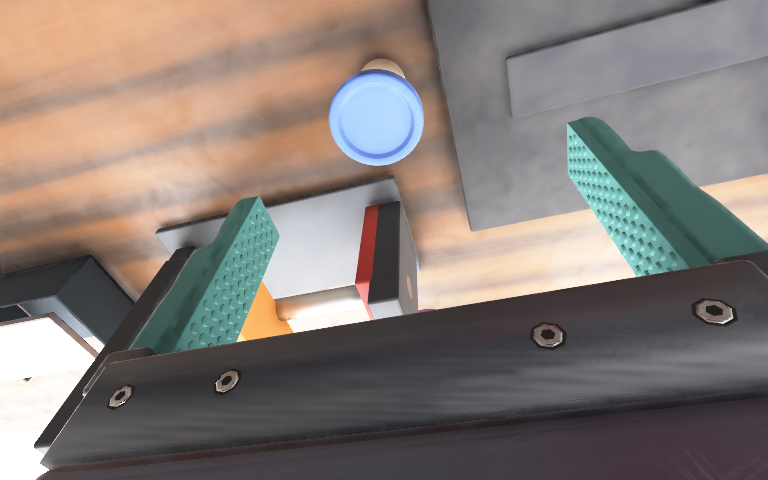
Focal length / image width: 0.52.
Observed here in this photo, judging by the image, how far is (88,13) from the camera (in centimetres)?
26.7

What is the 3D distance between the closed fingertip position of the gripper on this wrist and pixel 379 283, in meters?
0.12

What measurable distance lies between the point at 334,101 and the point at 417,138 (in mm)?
49

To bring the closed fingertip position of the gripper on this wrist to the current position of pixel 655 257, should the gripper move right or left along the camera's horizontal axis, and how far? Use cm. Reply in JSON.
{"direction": "right", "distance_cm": 5.0}

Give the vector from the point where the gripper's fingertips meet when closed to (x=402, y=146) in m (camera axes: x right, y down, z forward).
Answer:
(0.002, -0.033, 0.083)

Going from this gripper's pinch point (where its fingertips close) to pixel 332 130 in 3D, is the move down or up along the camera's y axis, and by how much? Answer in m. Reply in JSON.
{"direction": "up", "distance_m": 0.041}

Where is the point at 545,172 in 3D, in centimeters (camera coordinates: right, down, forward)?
(11.9, -5.0, 30.3)

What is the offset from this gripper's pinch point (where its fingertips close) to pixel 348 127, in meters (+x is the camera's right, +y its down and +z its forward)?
(-0.029, -0.043, 0.079)

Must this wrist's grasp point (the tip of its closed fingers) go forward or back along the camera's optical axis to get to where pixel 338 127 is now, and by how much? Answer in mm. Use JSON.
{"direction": "forward", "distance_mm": 77}

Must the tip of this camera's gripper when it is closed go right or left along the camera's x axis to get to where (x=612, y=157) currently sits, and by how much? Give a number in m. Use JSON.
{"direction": "right", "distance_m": 0.053}

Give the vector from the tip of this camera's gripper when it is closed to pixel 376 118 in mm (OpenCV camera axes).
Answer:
(-13, -46, 75)

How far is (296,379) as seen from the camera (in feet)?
0.21

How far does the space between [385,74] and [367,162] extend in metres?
0.05

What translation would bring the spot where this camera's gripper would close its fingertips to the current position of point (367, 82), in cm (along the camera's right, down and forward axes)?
(-1.7, -6.1, 6.2)

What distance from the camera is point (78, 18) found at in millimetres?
269

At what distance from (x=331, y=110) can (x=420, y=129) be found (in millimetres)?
50

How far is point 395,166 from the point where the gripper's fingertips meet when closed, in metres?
0.18

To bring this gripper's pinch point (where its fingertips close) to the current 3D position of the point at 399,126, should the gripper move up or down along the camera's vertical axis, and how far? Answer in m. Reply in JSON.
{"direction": "up", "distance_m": 0.043}

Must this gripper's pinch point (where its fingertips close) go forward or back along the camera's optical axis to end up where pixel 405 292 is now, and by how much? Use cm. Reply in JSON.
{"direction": "forward", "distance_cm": 12.0}

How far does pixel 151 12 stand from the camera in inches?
10.45
